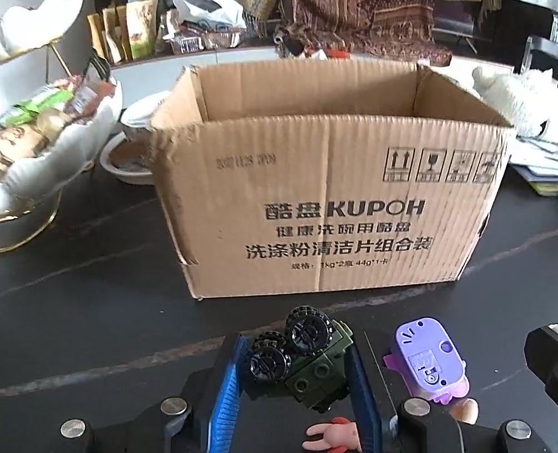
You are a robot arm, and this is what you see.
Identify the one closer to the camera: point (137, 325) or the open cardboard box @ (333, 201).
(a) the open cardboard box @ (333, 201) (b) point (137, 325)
(a)
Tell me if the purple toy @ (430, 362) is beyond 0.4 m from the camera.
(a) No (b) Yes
(a)
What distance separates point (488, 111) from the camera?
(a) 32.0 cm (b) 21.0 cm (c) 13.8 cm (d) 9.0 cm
(b)
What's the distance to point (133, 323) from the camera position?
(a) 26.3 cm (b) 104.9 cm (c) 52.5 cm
(a)
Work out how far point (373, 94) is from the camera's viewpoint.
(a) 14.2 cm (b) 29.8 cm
(b)
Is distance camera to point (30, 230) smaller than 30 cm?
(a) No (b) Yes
(a)
